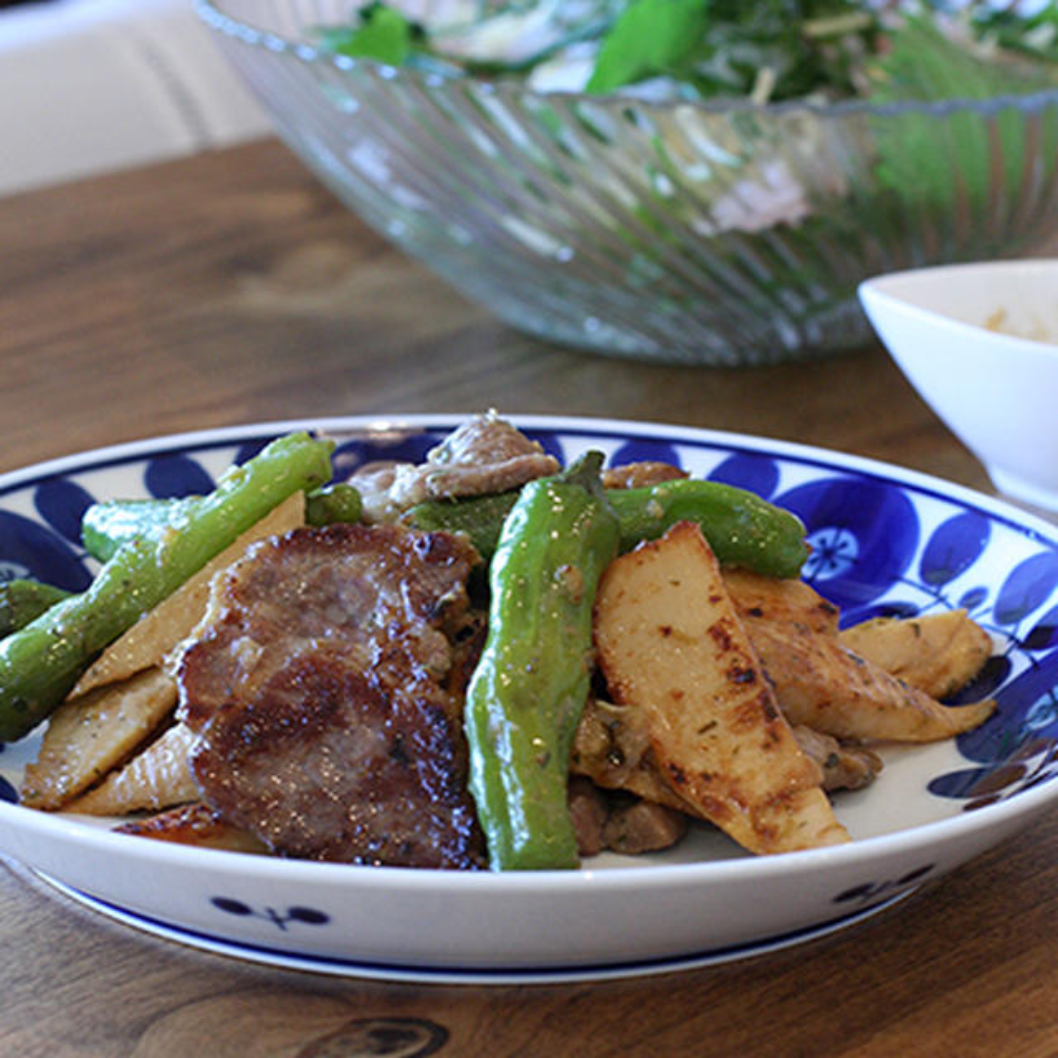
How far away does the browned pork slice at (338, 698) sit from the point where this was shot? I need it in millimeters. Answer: 383 millimeters
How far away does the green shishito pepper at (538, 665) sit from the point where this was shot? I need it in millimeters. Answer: 380 millimeters
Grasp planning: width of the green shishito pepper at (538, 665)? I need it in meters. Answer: 0.018 meters
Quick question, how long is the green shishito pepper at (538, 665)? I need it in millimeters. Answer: 72 millimeters
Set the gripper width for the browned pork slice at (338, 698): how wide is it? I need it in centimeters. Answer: 4.7 centimeters
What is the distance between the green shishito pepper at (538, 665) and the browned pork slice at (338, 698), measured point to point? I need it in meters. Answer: 0.035 meters
